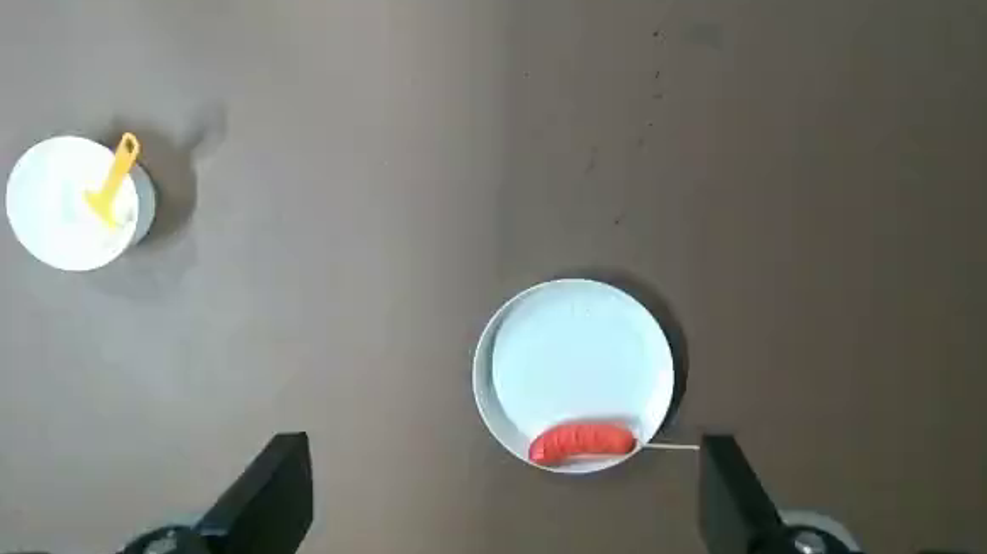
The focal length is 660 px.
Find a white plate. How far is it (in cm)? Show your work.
Pixel: (571, 350)
Opposite edges: (504, 444), (643, 306)
Size in the image = sqrt((643 - 504)^2 + (444 - 306)^2) = 196 px
Real size: about 18.2 cm
Depth = focal length * real size / size in the image = 660 * 18.2 / 196 = 61.3 cm
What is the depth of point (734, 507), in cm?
10.9
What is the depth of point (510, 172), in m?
0.605
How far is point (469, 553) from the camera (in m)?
0.637
